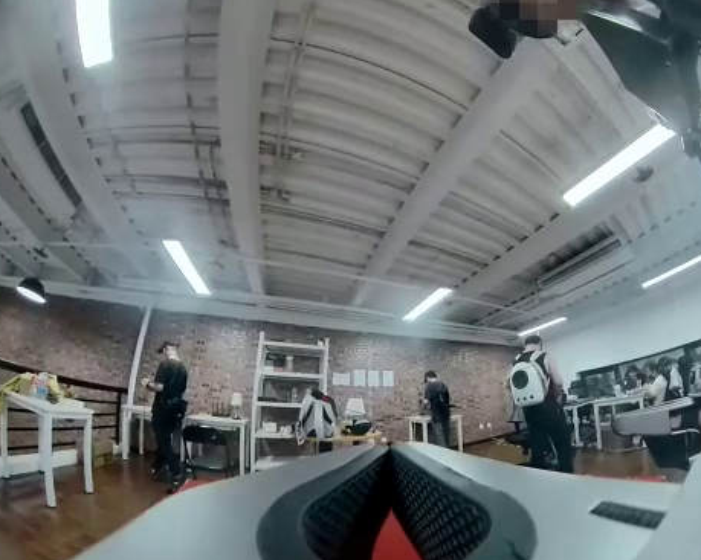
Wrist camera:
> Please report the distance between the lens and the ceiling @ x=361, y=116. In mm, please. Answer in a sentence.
Along the camera's viewing axis, the ceiling @ x=361, y=116 is 1695 millimeters out.
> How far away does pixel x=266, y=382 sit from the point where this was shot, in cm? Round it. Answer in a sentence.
Pixel x=266, y=382 appears at a camera distance of 348 centimeters.
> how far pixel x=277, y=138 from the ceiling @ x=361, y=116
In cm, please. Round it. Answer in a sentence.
The direct distance between pixel x=277, y=138 and the ceiling @ x=361, y=116 works out to 72 centimeters.
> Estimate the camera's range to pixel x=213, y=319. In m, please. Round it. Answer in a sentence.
From the lens, pixel x=213, y=319 is about 3.81 meters away.
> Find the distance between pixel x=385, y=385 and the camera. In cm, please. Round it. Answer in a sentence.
Pixel x=385, y=385 sits 388 centimeters from the camera.
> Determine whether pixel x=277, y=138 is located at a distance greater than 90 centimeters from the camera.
yes
